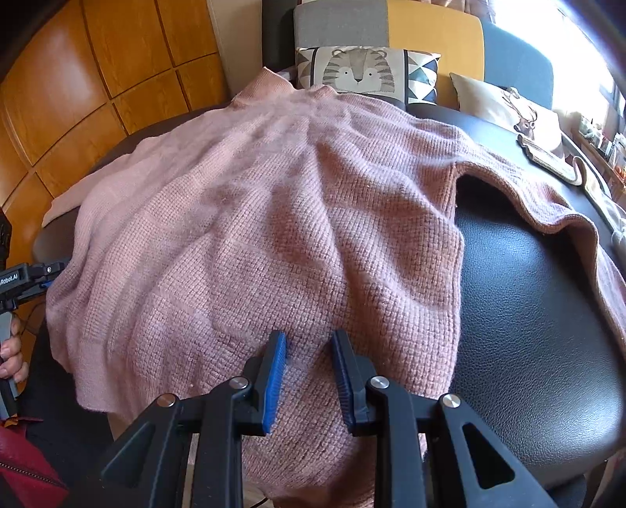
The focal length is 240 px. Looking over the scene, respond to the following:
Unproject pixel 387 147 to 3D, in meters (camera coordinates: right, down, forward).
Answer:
(0.078, -0.120, 0.204)

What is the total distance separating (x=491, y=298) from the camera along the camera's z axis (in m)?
0.129

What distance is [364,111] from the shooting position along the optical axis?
273 mm

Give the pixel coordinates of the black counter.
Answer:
(528, 313)

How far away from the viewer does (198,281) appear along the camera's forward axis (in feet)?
0.474

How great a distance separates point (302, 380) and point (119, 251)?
179 mm

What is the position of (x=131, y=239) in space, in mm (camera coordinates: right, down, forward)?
(-152, -28, 169)

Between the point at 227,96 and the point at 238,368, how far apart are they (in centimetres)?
150.1

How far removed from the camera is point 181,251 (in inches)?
6.46

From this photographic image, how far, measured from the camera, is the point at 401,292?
120 millimetres

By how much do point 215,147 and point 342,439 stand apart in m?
0.292

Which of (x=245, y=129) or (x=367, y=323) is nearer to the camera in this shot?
(x=367, y=323)

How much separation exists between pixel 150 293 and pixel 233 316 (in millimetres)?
66

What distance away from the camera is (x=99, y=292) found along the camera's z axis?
0.141 meters

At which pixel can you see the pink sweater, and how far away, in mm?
(274, 235), 160 mm

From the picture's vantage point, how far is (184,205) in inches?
7.72

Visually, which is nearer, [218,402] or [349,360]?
[218,402]

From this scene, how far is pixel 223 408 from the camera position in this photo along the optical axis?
0.065m

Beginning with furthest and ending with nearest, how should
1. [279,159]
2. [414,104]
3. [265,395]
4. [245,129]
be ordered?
[414,104] > [245,129] > [279,159] > [265,395]
